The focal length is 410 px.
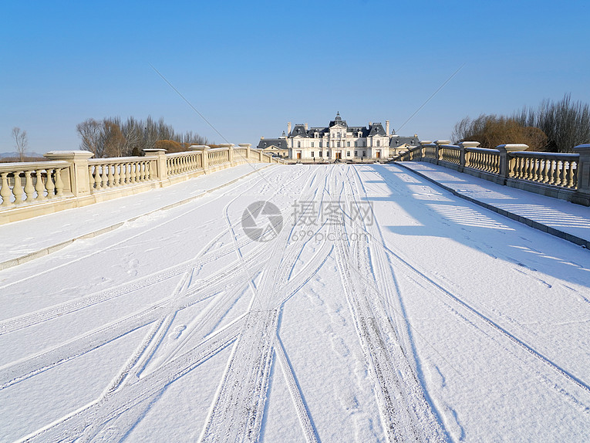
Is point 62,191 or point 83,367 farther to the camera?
point 62,191

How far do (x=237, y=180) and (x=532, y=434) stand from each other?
17059mm

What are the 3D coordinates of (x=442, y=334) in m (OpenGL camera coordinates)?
(1.40, -1.07, -3.86)

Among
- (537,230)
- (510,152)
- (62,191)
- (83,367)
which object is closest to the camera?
(83,367)

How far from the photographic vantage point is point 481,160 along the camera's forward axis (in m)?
18.2

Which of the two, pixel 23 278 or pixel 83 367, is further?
pixel 23 278

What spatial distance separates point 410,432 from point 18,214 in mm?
10007

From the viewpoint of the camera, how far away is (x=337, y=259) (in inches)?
253

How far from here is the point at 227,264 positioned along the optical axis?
20.7ft

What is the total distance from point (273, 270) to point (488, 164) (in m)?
14.2

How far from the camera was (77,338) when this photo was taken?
13.1 ft

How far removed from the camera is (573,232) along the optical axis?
23.8 ft

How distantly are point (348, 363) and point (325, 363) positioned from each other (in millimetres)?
194

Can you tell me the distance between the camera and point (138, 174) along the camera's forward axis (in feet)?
49.9

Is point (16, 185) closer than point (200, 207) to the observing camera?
Yes

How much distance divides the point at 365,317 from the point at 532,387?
1.64 meters

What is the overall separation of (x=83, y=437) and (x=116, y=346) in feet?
4.03

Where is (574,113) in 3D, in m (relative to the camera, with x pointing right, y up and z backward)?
(34.01, 13.10, -49.06)

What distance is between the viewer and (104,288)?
17.5 ft

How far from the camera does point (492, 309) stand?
4.37 meters

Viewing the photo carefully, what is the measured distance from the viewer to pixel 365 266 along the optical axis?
19.8 ft

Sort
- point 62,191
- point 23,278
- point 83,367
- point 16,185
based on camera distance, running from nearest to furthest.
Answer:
1. point 83,367
2. point 23,278
3. point 16,185
4. point 62,191

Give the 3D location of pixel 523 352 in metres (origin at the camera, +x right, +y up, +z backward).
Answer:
(1.97, -1.13, -3.50)
